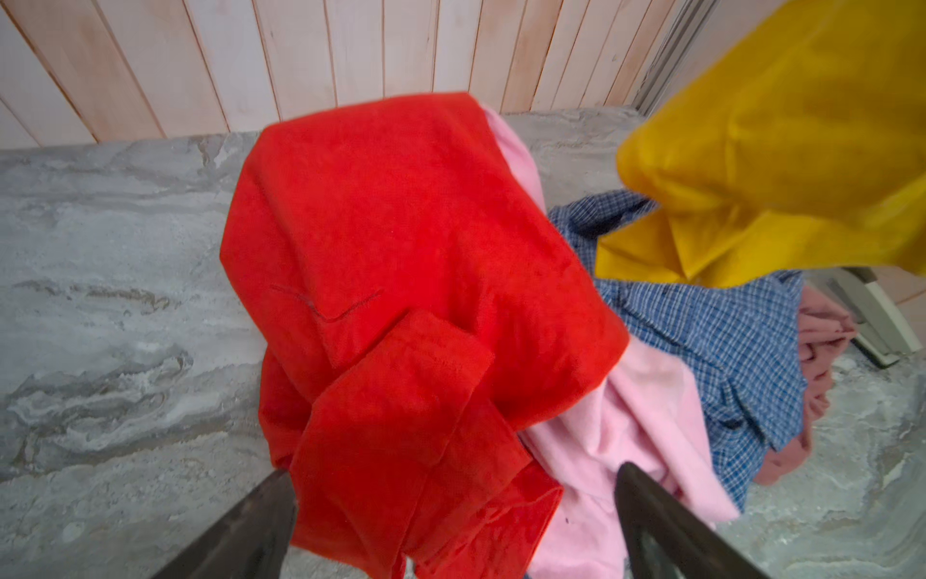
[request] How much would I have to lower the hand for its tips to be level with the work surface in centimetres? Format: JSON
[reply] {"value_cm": 16.4}
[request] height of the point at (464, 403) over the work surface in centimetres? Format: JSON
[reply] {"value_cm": 12.4}
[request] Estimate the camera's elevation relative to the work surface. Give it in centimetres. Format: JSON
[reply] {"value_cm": 26.9}
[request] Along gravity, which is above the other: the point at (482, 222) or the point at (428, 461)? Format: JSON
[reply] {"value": "point at (482, 222)"}
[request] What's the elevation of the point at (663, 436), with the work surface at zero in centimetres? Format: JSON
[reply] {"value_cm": 12.3}
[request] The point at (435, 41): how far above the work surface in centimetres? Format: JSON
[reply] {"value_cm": 8.5}
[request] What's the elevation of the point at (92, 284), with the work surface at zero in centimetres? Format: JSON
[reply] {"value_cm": 0.0}
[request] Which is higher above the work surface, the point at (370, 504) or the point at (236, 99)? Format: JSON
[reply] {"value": "point at (370, 504)"}
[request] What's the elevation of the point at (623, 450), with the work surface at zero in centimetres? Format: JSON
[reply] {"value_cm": 11.6}
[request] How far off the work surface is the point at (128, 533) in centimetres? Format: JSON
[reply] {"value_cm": 0.0}
